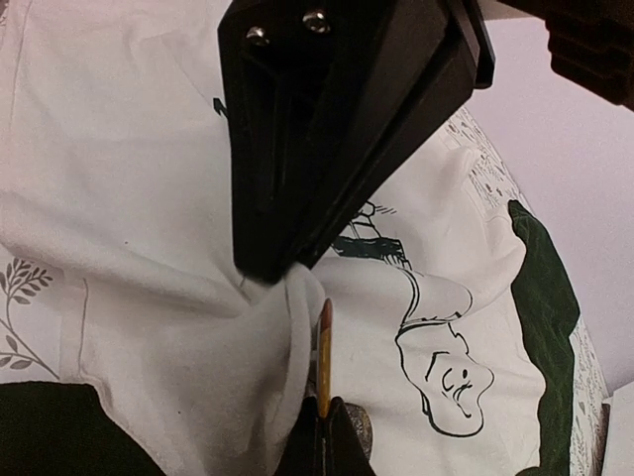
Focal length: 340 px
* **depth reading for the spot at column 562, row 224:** 488 millimeters
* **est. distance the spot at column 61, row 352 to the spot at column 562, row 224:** 657 millimeters
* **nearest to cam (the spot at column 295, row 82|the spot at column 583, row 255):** the spot at column 295, row 82
